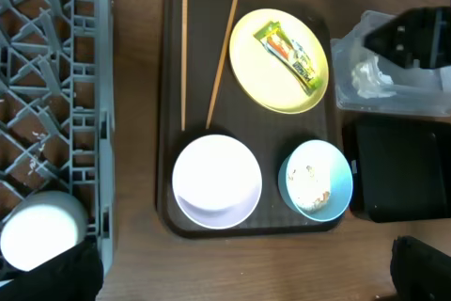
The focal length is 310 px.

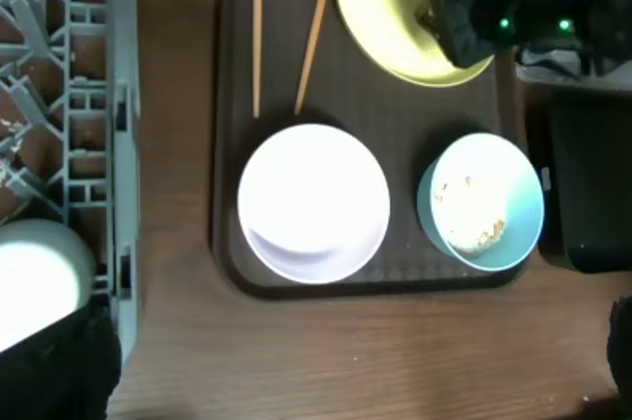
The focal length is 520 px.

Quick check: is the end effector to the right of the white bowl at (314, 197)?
Yes.
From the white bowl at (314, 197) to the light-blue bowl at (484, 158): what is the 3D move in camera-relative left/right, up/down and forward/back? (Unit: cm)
15.6 centimeters to the right, then 3.2 centimeters up, then 5.8 centimeters forward.
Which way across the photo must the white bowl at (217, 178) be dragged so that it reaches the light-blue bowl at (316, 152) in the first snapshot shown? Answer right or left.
Right.
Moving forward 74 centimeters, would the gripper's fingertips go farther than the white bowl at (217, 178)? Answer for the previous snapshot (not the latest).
Yes.
